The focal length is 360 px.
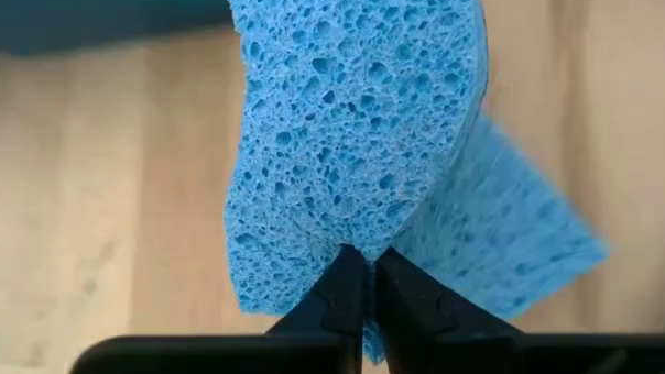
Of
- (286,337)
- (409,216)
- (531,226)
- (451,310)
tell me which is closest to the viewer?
(286,337)

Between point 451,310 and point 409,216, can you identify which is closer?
point 451,310

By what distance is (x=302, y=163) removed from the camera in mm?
101

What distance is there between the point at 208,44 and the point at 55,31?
0.072 m

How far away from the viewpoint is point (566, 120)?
13.7 cm

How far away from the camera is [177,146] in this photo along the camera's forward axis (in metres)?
0.172

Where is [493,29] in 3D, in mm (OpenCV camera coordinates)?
(67, -66, 149)

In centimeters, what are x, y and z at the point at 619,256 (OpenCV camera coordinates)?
(10.3, 2.5, 12.6)

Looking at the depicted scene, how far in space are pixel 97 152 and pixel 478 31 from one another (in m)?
0.184

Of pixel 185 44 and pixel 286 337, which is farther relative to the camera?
pixel 185 44

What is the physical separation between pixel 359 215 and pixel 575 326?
0.093 metres

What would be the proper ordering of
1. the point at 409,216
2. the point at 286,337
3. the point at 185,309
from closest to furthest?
the point at 286,337
the point at 409,216
the point at 185,309

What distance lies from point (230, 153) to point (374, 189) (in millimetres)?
92

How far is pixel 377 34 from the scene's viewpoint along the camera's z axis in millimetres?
88

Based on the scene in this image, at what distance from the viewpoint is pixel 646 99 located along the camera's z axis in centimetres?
13.2

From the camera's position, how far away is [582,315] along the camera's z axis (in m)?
0.126

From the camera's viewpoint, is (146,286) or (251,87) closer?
(251,87)

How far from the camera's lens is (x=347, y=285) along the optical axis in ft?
0.251

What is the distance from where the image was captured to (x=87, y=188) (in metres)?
0.179

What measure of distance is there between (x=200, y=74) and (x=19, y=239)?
129 millimetres

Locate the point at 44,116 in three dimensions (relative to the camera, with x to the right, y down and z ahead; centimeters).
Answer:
(-15.7, -3.9, 19.3)

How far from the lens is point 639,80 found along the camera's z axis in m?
0.134
